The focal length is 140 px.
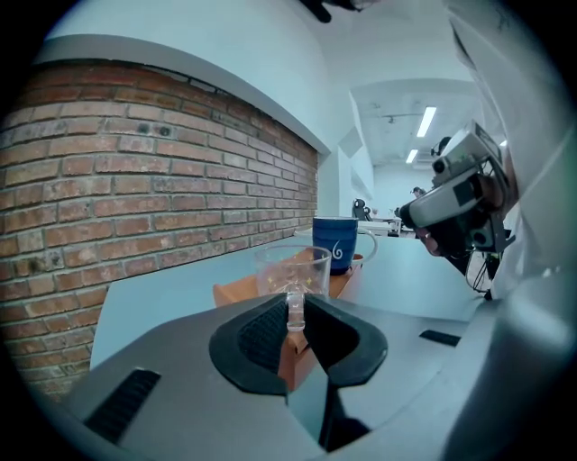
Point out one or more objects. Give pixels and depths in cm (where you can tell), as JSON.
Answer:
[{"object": "clear glass cup", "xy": [291, 267]}, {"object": "blue mug", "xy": [335, 242], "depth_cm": 18.8}]

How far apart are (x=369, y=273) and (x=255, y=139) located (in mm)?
716

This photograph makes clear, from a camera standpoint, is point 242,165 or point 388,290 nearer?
point 388,290

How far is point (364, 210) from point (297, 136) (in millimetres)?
2268

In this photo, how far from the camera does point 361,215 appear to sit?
7.688ft

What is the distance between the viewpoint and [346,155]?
1.152m

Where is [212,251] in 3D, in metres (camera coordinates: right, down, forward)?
(-0.292, 0.081, 0.459)

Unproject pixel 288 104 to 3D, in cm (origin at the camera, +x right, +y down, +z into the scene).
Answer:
(-1.7, -60.7, 52.4)

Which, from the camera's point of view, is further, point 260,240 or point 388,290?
point 260,240

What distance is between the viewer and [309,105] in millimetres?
681

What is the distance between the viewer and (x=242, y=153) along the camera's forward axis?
0.522m

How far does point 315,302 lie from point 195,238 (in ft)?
1.529

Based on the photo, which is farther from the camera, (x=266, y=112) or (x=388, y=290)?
(x=266, y=112)

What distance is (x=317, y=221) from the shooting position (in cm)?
20.3

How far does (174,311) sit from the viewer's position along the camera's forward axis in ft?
0.590

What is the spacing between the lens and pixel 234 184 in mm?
514

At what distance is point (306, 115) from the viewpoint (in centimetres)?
65.7

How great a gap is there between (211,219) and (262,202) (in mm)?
265
